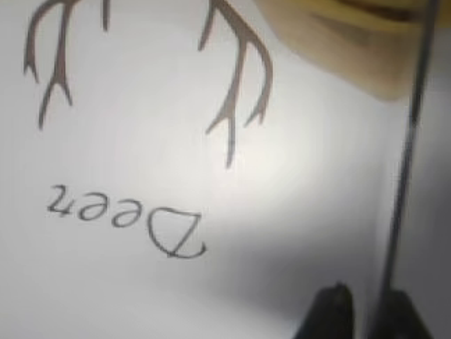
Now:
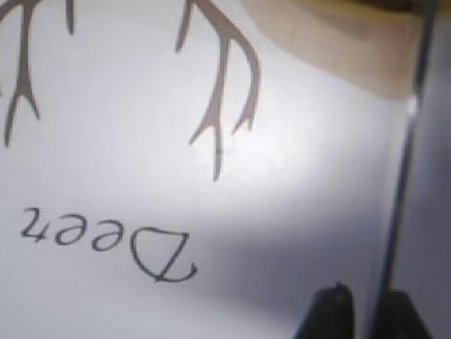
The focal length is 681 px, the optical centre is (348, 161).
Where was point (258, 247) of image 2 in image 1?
[262, 230]
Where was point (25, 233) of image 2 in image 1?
[51, 208]
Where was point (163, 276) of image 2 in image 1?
[175, 253]
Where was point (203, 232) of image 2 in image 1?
[214, 216]
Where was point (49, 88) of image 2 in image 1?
[82, 78]
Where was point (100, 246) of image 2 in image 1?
[120, 222]
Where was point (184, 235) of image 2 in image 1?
[197, 215]
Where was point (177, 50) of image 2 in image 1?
[199, 49]
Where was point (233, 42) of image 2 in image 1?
[249, 44]
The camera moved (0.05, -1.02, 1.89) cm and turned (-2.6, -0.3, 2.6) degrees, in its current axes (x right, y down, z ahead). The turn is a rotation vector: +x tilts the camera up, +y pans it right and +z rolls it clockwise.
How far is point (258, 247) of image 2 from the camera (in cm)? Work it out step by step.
Same point in image 1: (262, 230)
Lens distortion: small
Without the rotation = (262, 230) rotated by (2.6, 0.3, -2.6) degrees = (268, 203)
Parallax in y = 203 - 247 = -44 px
Pixels from centre = 203 - 161 = 42 px
Depth = (focal length · move down - pixels from centre · move ahead) / parallax = (681 · (-1.02) - 42 · 1.89) / (-44) = (-694.62 - 79.38) / (-44) = -774 / (-44) = 17.6 cm
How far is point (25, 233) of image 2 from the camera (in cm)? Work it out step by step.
Same point in image 1: (51, 208)
Lens distortion: small
Without the rotation = (51, 208) rotated by (2.6, 0.3, -2.6) degrees = (58, 190)
Parallax in y = 190 - 233 = -43 px
Pixels from centre = 190 - 161 = 29 px
Depth = (focal length · move down - pixels from centre · move ahead) / parallax = (681 · (-1.02) - 29 · 1.89) / (-43) = (-694.62 - 54.81) / (-43) = -749.43 / (-43) = 17.4 cm
